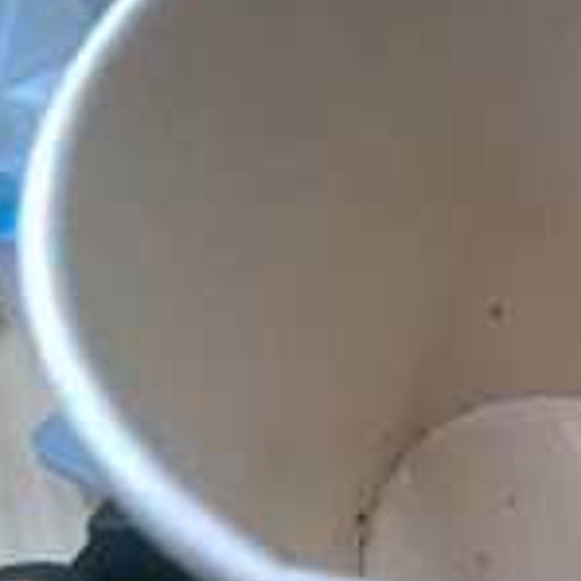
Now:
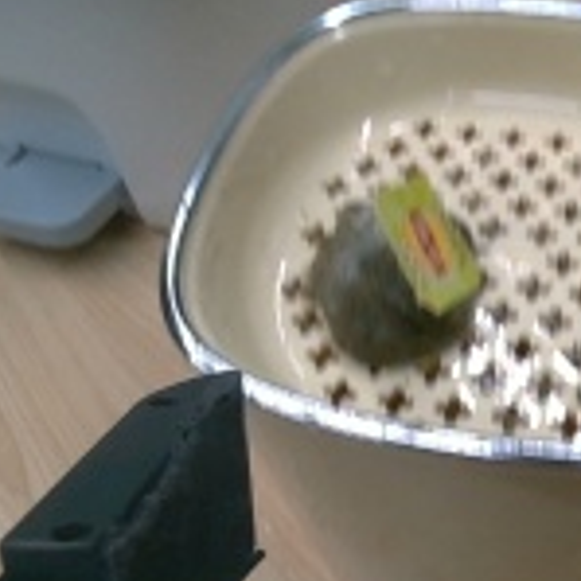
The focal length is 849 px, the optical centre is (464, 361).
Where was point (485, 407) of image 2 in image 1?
out of view
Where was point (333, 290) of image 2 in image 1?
out of view
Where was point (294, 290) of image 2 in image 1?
out of view
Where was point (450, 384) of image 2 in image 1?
out of view
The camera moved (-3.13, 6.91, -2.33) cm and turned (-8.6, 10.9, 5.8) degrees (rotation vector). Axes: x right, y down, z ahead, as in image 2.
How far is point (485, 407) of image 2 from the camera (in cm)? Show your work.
In image 1: out of view, so can't triangulate
Depth by eye ≈ 18.2 cm
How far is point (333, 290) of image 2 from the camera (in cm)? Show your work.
In image 1: out of view, so can't triangulate
Depth by eye ≈ 18.8 cm
